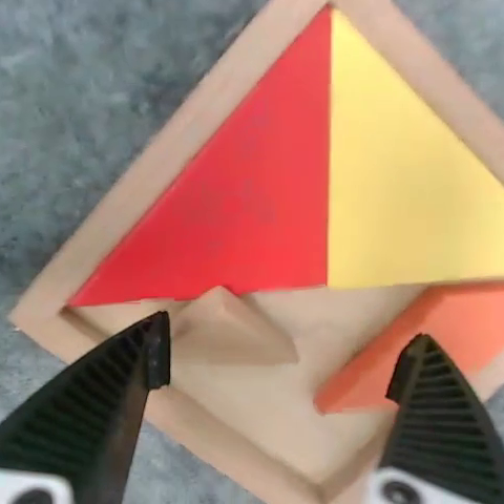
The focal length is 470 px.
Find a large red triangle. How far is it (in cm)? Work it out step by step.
Location: (238, 225)
Edge pixels: (197, 155), (326, 267)
Apparent size = √((326 - 197)² + (267 - 155)²) = 171 px
Real size ≈ 4.5 cm
Depth = focal length · real size / apparent size = 470 · 4.5 / 171 = 12.4 cm
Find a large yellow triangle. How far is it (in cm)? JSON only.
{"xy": [420, 214], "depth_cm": 12.3}
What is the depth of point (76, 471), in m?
0.079
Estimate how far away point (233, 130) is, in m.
0.115
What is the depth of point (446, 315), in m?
0.131
